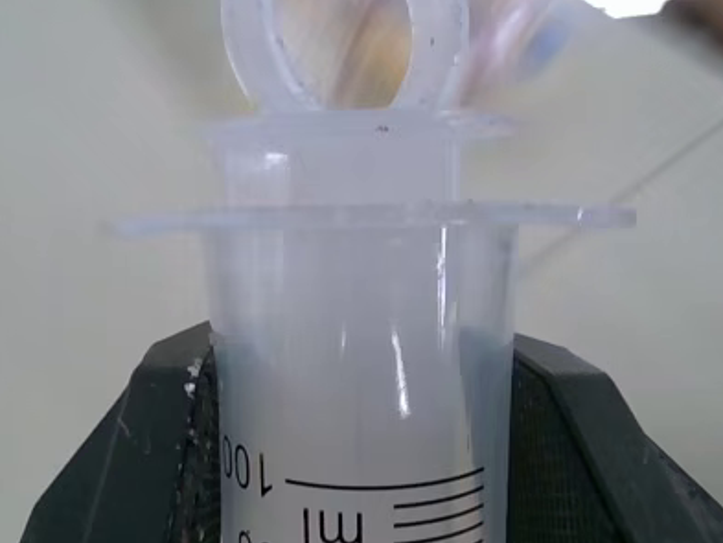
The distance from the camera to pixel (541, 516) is 80 millimeters.
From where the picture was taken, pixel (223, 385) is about 87 millimeters away.
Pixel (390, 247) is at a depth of 79 millimeters.
